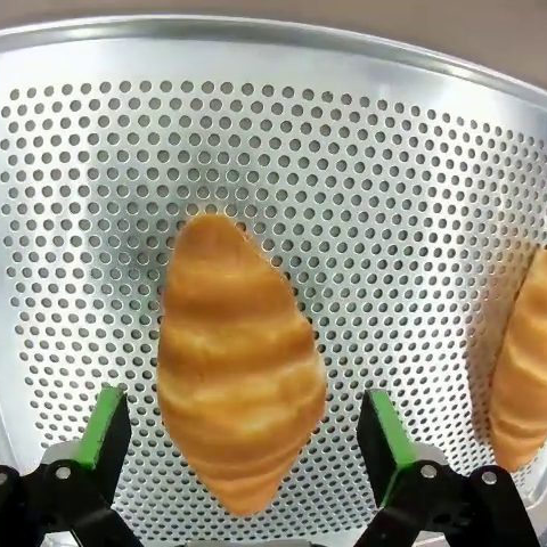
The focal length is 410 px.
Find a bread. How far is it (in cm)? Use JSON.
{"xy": [241, 376], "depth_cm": 14.2}
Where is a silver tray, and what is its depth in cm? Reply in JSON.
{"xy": [400, 176], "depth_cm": 16.7}
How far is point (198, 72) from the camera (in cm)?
14.6
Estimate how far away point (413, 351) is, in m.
0.196
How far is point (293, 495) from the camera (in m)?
0.221
